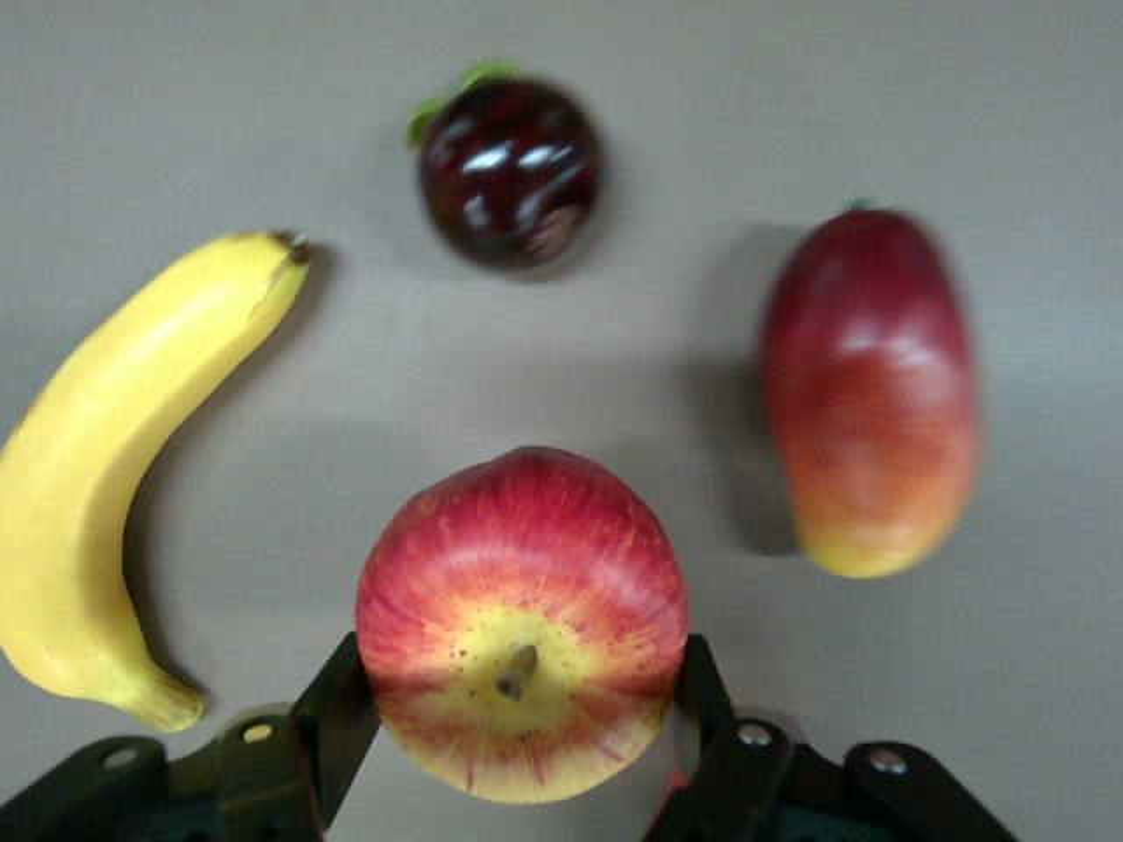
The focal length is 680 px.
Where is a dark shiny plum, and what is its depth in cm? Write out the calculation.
Pixel: (511, 171)
Endpoints: (510, 78), (510, 267)
Size in pixels = 267 - 78 = 189 px
Real size: about 5.6 cm
Depth = focal length * real size / size in pixels = 680 * 5.6 / 189 = 20.1 cm
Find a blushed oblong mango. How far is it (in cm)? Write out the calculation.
Pixel: (871, 397)
Endpoints: (841, 214), (900, 570)
Size in pixels = sqrt((900 - 841)^2 + (570 - 214)^2) = 361 px
Real size: about 11.8 cm
Depth = focal length * real size / size in pixels = 680 * 11.8 / 361 = 22.2 cm
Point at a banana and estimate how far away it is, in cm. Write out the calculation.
Pixel: (104, 490)
Endpoints: (74, 696), (179, 259)
Size in pixels = sqrt((179 - 74)^2 + (696 - 259)^2) = 449 px
Real size: about 16.1 cm
Depth = focal length * real size / size in pixels = 680 * 16.1 / 449 = 24.4 cm
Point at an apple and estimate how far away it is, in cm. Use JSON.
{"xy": [522, 621], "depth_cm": 13.0}
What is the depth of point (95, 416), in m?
0.220
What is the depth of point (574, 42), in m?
0.242
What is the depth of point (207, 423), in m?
0.257
